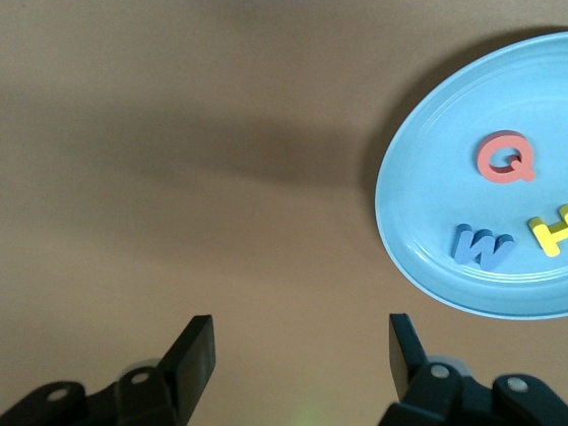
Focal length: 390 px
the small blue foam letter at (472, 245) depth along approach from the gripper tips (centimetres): 10.7
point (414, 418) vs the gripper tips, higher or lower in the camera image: lower
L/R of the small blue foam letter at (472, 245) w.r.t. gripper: right
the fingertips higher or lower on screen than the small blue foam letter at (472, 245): lower
